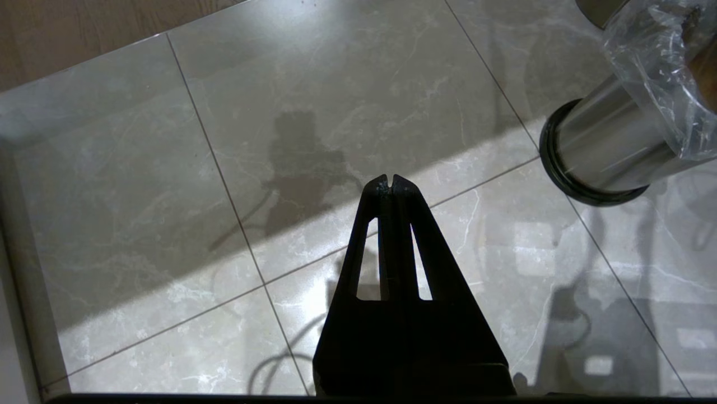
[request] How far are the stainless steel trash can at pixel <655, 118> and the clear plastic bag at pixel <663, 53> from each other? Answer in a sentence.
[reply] The clear plastic bag at pixel <663, 53> lies at a distance from the stainless steel trash can at pixel <655, 118> of about 0.080m.
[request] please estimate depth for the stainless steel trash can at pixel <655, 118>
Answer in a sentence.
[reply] Looking through the camera, the stainless steel trash can at pixel <655, 118> is about 0.461m away.
